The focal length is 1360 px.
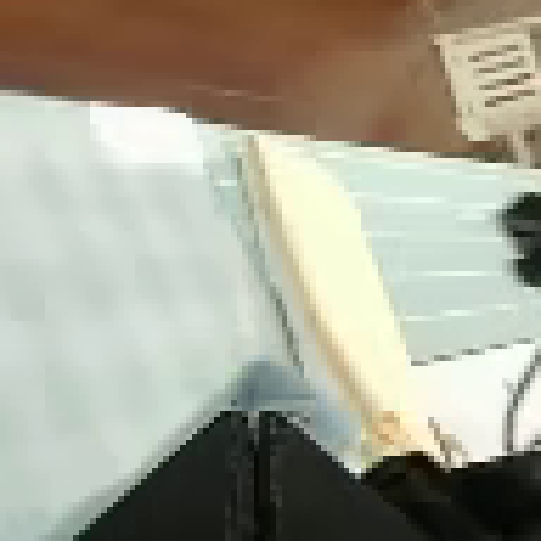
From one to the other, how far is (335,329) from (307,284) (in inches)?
1.74

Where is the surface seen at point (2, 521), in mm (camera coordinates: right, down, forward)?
(-145, 136, 737)

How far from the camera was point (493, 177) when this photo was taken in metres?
1.78

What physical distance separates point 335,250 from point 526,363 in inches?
16.84

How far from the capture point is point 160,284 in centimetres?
98.4

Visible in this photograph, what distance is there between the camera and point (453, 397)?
4.331 feet

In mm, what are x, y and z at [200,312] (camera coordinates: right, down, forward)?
(-52, 31, 1008)

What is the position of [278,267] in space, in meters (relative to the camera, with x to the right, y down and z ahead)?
(0.007, -0.002, 1.126)

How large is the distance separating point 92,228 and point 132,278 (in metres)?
0.04

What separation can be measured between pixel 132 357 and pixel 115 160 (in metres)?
0.18

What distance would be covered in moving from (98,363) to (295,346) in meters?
0.25

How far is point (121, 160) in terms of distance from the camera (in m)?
1.02

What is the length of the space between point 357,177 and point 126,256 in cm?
48.2

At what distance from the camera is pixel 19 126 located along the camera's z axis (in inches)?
36.82

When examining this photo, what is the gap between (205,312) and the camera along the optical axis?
40.00 inches

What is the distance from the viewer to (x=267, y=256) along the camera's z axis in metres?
1.13

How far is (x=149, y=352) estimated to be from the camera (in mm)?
930

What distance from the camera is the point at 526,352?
5.074 ft
